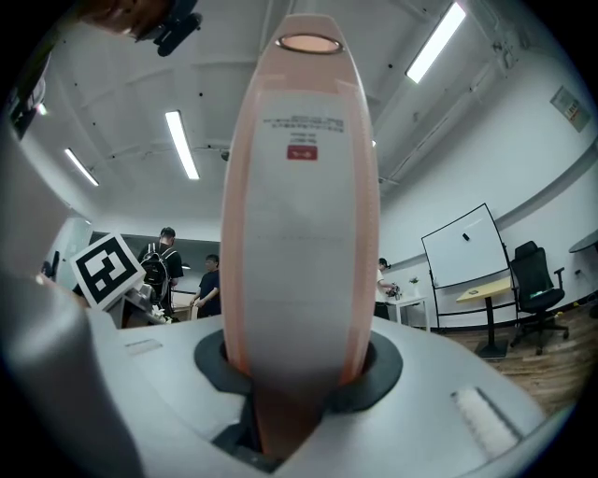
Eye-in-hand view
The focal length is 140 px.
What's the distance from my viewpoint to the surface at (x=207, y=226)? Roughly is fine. About 2.8 meters.
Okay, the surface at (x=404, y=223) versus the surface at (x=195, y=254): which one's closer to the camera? The surface at (x=404, y=223).
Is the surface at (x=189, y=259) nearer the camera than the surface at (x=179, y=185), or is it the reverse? The surface at (x=179, y=185).
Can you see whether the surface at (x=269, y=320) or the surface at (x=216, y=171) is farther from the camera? The surface at (x=216, y=171).
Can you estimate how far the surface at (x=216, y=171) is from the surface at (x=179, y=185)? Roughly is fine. About 1.3 meters.
